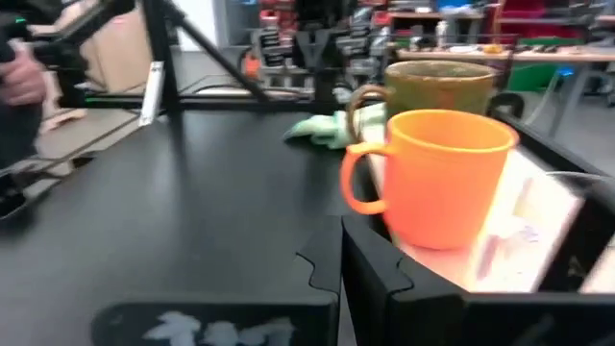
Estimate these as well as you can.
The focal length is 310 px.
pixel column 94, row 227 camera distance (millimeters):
339
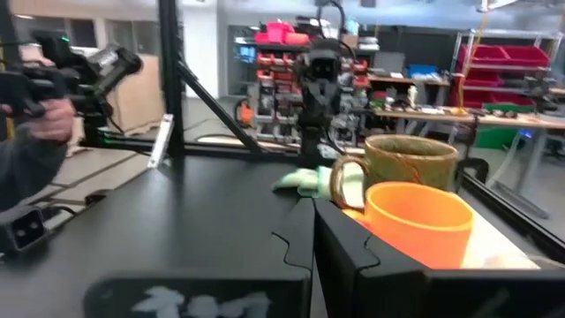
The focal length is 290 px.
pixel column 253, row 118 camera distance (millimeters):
2274
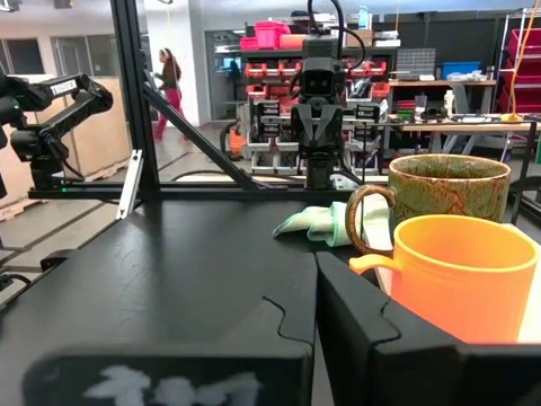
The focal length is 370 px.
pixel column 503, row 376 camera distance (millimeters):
35
